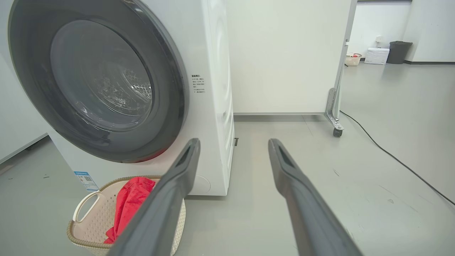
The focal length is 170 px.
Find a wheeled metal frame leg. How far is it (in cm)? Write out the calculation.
Pixel: (338, 128)
Edge pixels: (328, 93), (337, 136)
Apparent span = sqrt((337 - 328)**2 + (136 - 93)**2) = 44 px
True span ~ 26.3 cm
Distance from the camera = focal length * true span / apparent span = 170 * 26.3 / 44 = 101.6 cm
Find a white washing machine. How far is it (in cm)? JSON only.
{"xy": [121, 60], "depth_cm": 44.5}
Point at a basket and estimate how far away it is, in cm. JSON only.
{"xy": [86, 231], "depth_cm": 47.1}
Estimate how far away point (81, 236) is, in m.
0.449
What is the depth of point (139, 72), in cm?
45.0
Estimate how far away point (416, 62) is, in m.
2.323
